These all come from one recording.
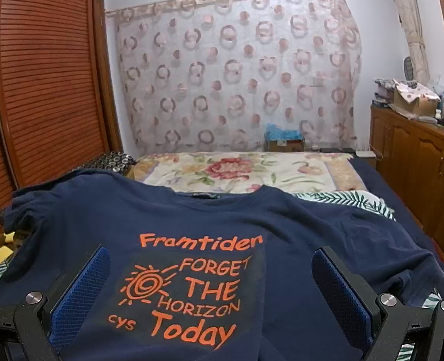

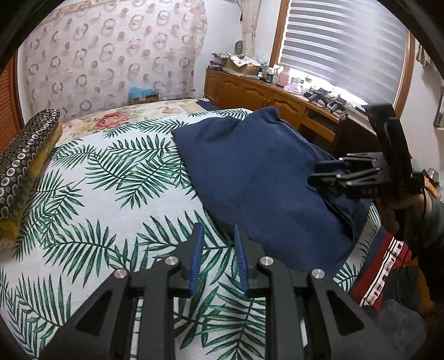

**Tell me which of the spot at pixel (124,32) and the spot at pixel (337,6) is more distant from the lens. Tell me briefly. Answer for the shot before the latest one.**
The spot at pixel (124,32) is further.

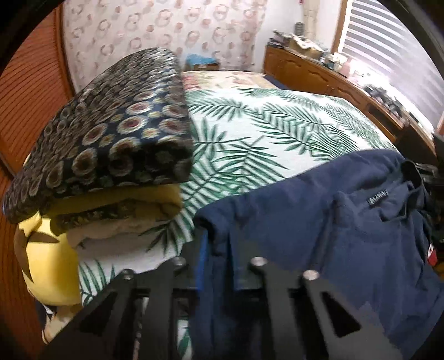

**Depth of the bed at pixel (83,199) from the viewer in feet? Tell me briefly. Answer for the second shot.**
0.6 feet or so.

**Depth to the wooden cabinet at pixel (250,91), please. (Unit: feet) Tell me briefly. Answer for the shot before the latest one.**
Around 5.0 feet.

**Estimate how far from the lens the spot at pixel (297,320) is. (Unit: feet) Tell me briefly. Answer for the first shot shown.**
Approximately 0.7 feet.

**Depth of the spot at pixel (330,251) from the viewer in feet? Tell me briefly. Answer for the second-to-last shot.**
Around 0.5 feet.

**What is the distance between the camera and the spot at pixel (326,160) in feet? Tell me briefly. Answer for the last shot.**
Close to 0.6 feet.

